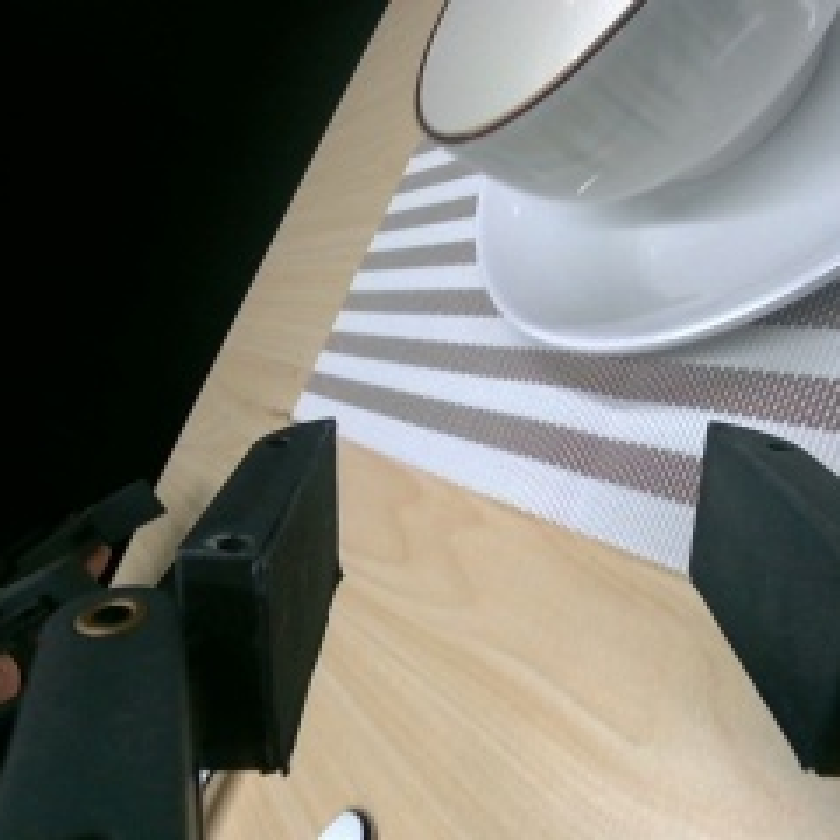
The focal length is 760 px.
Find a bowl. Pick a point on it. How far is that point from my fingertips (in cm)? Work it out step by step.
Where the fingertips would meet: pixel (503, 464), depth ≈ 11.2 cm
Bowl: pixel (596, 96), depth ≈ 15.1 cm
Ahead = object depth - fingertip depth = 15.1 - 11.2 = 3.9 cm
Right of the fingertips ≈ 2.2 cm
Down from the fingertips ≈ -7.1 cm
Straight-line distance = √(ahead² + right² + down²) = √(3.9² + 2.2² + (-7.1)²) = 8.4 cm
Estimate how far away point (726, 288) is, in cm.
17.4
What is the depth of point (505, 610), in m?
0.206
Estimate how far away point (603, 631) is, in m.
0.176
